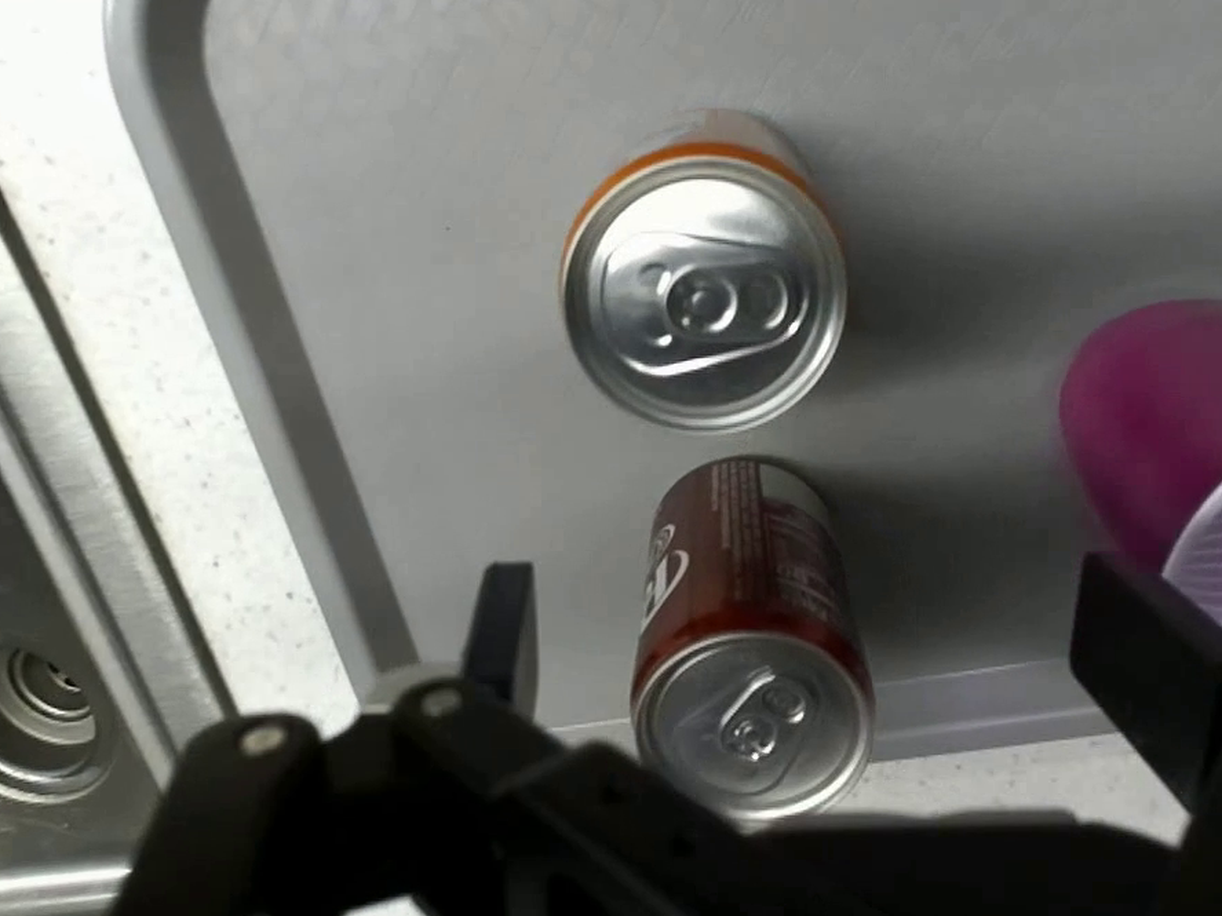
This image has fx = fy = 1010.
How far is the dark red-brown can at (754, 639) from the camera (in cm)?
23.4
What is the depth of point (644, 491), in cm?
32.0
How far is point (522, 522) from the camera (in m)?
0.328
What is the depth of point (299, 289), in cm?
30.3
